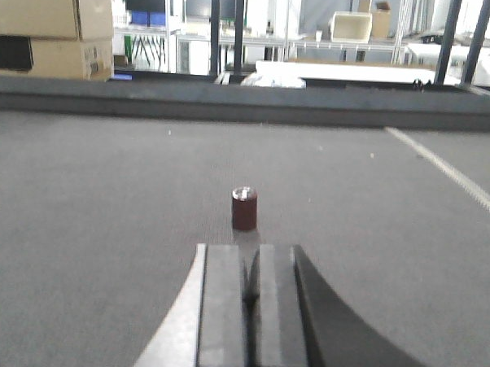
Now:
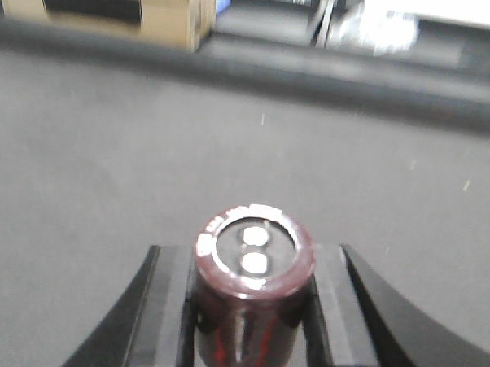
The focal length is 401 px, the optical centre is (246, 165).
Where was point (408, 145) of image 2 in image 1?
[313, 138]
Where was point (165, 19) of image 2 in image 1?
[57, 56]
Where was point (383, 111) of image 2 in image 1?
[286, 120]
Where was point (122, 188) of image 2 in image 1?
[5, 185]
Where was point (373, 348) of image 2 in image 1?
on the gripper
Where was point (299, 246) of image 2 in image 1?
moved
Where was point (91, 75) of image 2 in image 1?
out of view
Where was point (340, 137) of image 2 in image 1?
[249, 137]
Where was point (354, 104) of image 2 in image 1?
[258, 117]
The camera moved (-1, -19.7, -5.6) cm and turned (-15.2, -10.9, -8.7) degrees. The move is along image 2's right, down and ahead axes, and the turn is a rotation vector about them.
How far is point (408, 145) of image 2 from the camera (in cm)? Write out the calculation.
Match in image 1: (313, 138)
Lens distortion: small
Corrected for the turn = (313, 138) rotated by (15.2, 10.9, 8.7) degrees = (414, 40)
Parallax in y = 40 - 145 = -105 px
Pixels from centre = 40 - 165 = -125 px
Depth = (focal length * move down - pixels from centre * move ahead) / parallax = (401 * (-19.7) - (-125) * (-5.6)) / (-105) = (-7899.7 - 700) / (-105) = -8599.7 / (-105) = 81.9 cm
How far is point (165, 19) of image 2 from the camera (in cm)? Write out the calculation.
Match in image 1: (57, 56)
Lens distortion: small
Corrected for the turn = (57, 56) rotated by (15.2, 10.9, 8.7) degrees = (154, -82)
Parallax in y = -82 - 19 = -101 px
Pixels from centre = -82 - 165 = -247 px
Depth = (focal length * move down - pixels from centre * move ahead) / parallax = (401 * (-19.7) - (-247) * (-5.6)) / (-101) = (-7899.7 - 1383.2) / (-101) = -9282.9 / (-101) = 91.9 cm
